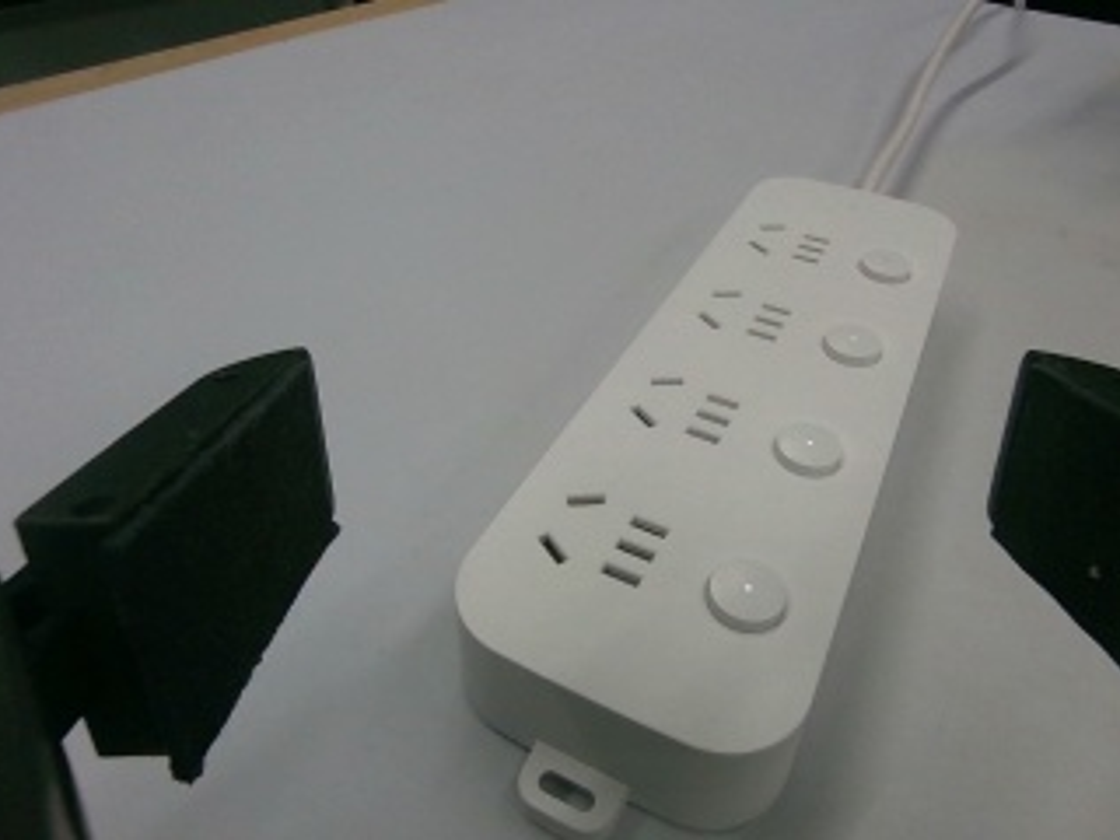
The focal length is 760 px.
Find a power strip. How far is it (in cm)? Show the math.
Position in the image: (722, 509)
Endpoints: (546, 455), (860, 553)
Size in the image = √((860 − 546)² + (553 − 455)²) = 329 px
Actual size ≈ 6.8 cm
Distance = focal length × actual size / size in the image = 760 × 6.8 / 329 = 15.7 cm
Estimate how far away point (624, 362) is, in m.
0.191
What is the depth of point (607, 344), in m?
0.246
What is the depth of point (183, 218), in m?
0.305
